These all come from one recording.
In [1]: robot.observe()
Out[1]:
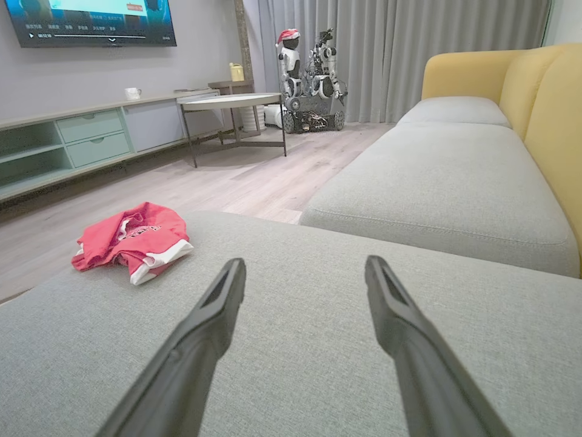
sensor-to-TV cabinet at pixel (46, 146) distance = 1.83 m
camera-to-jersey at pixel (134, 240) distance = 0.45 m
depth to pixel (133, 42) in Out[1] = 2.42 m
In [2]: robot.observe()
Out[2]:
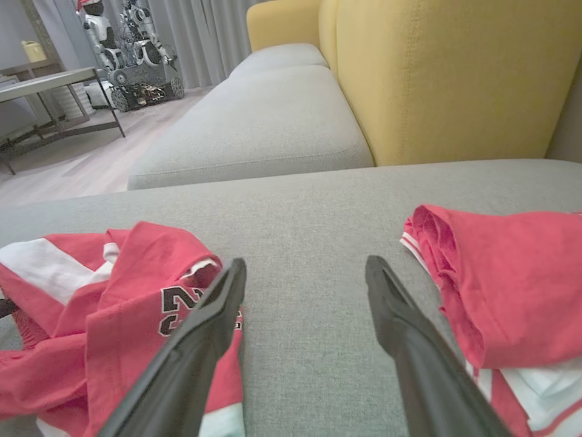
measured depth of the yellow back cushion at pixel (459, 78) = 0.49 m
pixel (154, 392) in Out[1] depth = 0.06 m
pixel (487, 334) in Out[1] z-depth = 0.27 m
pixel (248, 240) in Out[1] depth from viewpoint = 0.50 m
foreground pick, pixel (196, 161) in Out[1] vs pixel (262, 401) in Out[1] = pixel (262, 401) in Out[1]
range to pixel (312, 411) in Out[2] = 0.18 m
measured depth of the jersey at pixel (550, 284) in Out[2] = 0.18 m
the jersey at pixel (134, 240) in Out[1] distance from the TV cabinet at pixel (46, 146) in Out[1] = 1.91 m
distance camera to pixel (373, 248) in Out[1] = 0.46 m
